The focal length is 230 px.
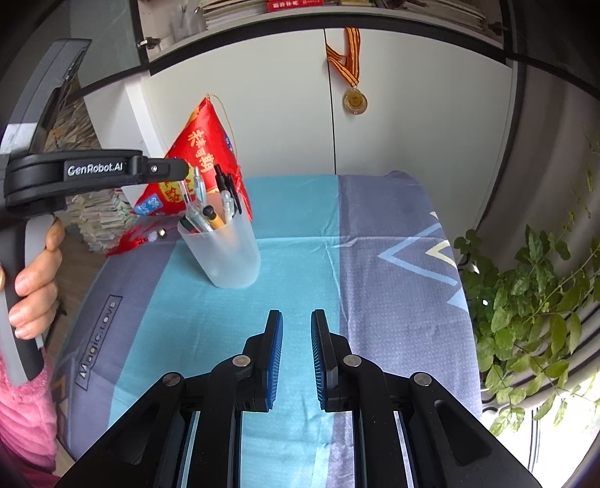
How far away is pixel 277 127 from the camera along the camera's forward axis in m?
0.536

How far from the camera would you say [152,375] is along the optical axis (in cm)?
19.6

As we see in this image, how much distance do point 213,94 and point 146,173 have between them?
0.518 metres

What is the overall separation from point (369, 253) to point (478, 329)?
38.1cm

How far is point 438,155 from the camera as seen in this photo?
1.681 ft

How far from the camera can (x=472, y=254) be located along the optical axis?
0.455 metres

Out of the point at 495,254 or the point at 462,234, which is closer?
the point at 495,254

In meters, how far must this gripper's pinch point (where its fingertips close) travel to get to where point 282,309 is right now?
0.116

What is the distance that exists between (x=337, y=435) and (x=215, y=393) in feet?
0.504

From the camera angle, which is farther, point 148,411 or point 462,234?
point 462,234

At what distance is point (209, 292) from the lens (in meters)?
0.268

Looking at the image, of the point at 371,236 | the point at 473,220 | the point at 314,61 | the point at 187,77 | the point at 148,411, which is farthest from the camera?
the point at 473,220

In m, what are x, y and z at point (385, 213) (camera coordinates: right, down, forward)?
(0.131, -0.064, 0.324)

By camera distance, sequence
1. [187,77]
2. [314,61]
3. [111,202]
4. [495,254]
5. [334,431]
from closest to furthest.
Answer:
1. [334,431]
2. [314,61]
3. [187,77]
4. [495,254]
5. [111,202]

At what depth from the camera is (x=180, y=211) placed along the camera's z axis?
1.073 feet

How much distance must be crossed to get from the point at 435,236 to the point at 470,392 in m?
0.209

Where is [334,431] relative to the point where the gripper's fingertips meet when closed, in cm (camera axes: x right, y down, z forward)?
(3.0, 11.1, 2.3)

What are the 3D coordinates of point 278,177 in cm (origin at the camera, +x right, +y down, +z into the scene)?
(-3.8, -15.4, 43.3)

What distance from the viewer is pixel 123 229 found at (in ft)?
3.196

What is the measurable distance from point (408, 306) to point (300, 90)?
52.0cm

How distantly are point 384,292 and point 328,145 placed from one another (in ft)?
1.515

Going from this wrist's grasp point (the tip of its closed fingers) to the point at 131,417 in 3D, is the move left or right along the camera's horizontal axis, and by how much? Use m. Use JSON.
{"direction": "left", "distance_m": 0.050}

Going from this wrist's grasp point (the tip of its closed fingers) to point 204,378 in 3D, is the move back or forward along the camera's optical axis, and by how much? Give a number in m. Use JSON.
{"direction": "back", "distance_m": 0.059}

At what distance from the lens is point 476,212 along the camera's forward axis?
615mm

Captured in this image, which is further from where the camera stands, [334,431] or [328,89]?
[328,89]

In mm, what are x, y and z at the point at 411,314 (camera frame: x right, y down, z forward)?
(119, 60, 217)

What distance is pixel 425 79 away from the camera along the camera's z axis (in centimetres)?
36.8
